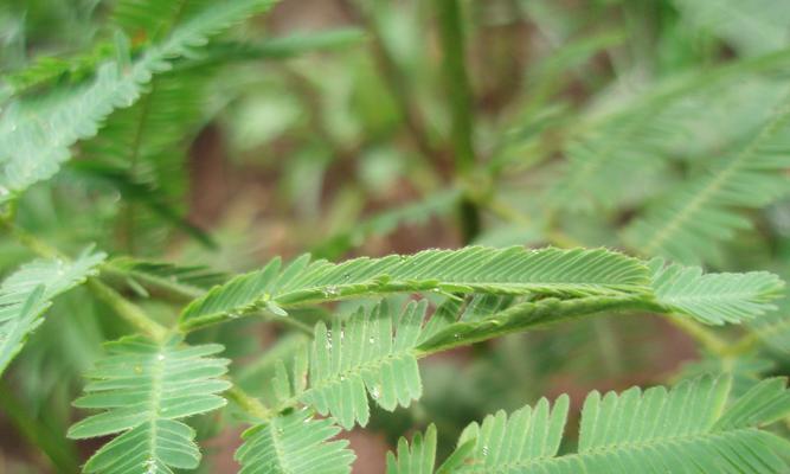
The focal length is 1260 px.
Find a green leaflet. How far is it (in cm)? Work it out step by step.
Pixel: (423, 279)
Endpoints: (181, 314), (640, 264)
Size in the image = √((640 - 181)² + (314 - 264)²) = 462 px
Physical size ≈ 4.2 cm
Distance from the camera = focal length × physical size / size in the image = 1260 × 4.2 / 462 = 11.5 cm
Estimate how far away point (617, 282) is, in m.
0.114
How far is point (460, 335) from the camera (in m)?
0.114
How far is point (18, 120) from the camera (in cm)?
13.2
